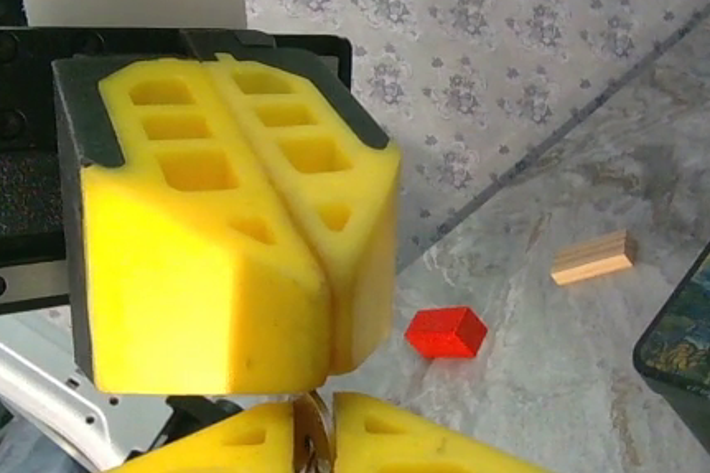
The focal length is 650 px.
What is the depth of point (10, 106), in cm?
12.6
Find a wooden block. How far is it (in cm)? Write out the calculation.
Location: (593, 261)
Edge pixels: (551, 270), (636, 245)
Span in the image = sqrt((636 - 551)**2 + (270 - 245)**2) = 89 px
Real span ~ 6.5 cm
Distance from the camera = focal length * real span / span in the image = 650 * 6.5 / 89 = 47.5 cm
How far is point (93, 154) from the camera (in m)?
0.090
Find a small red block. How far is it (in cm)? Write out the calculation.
Location: (445, 332)
Edge pixels: (406, 333), (486, 333)
Span in the image = 486 - 406 = 80 px
Real span ~ 6.7 cm
Distance from the camera = focal length * real span / span in the image = 650 * 6.7 / 80 = 54.4 cm
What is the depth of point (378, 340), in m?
0.096
